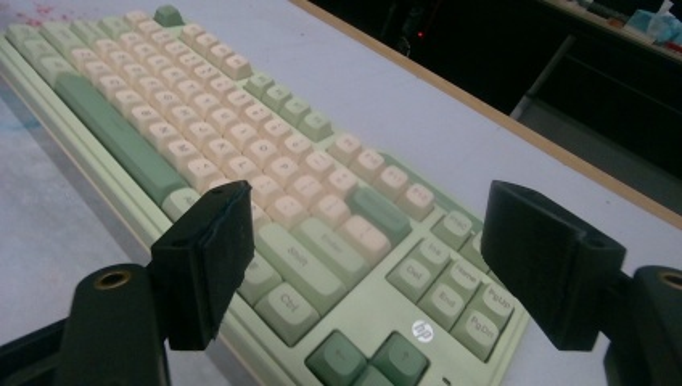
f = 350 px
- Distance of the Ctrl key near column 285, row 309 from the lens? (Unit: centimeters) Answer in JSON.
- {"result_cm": 14.2}
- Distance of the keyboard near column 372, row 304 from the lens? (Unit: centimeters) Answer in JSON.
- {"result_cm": 16.0}
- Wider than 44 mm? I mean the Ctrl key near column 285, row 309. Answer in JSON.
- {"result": false}
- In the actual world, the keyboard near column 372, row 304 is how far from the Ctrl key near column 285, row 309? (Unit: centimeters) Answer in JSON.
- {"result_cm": 4.1}
